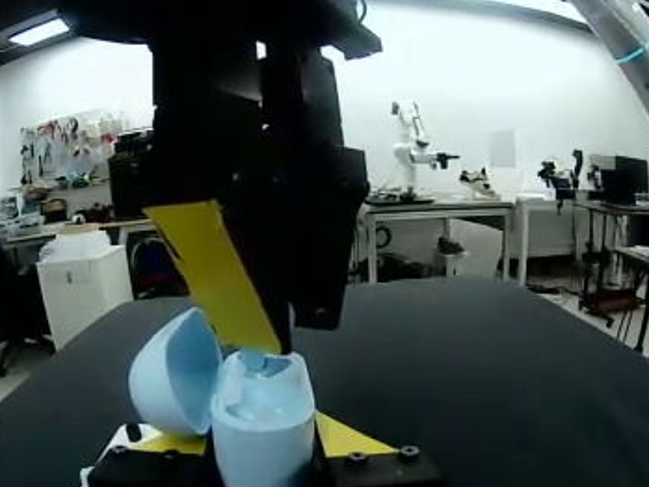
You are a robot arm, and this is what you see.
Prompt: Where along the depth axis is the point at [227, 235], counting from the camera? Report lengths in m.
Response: 0.07

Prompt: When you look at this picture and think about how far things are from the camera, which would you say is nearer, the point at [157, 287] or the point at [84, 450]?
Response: point at [84, 450]

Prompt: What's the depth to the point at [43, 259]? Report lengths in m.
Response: 1.81

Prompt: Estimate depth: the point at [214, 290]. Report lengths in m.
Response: 0.08

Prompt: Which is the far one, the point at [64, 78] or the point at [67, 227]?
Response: point at [64, 78]

